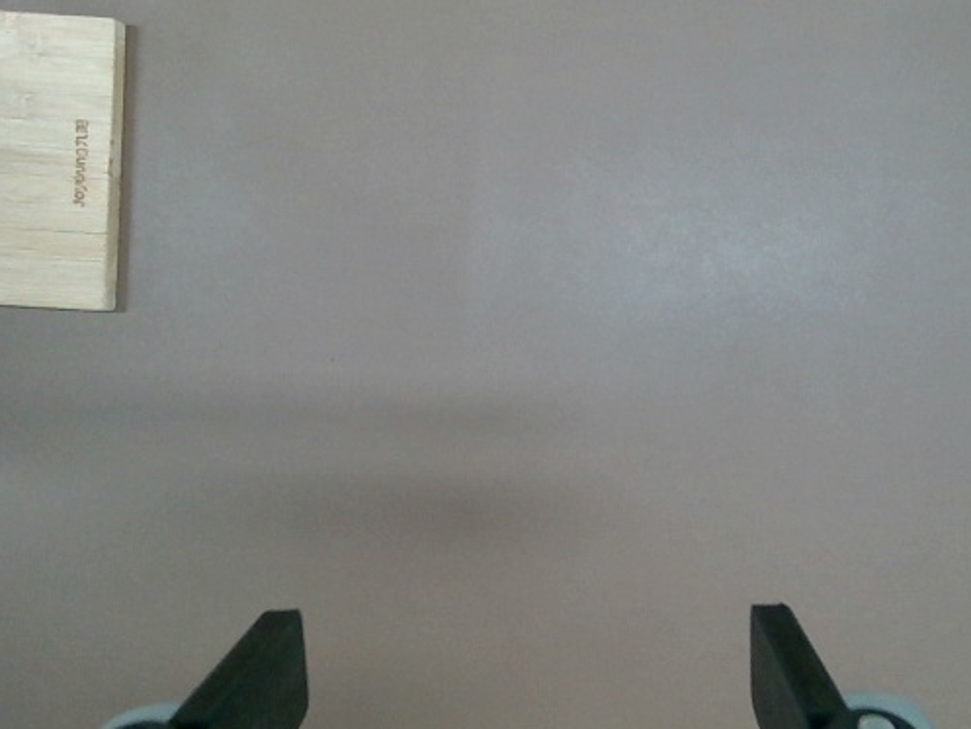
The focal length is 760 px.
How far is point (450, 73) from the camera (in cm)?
62.2
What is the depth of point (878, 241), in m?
0.626
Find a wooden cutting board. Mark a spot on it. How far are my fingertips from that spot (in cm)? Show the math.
Where the fingertips would meet: pixel (531, 614), depth ~ 16.4 cm
Wooden cutting board: pixel (36, 77), depth ~ 60.8 cm
Forward = object depth - fingertip depth = 60.8 - 16.4 = 44.4 cm
Right of the fingertips ~ -43.2 cm
Down from the fingertips ~ -27.3 cm
Total distance = sqrt(forward**2 + right**2 + down**2) = sqrt(44.4**2 + (-43.2)**2 + (-27.3)**2) = 67.7 cm
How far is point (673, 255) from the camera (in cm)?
62.8
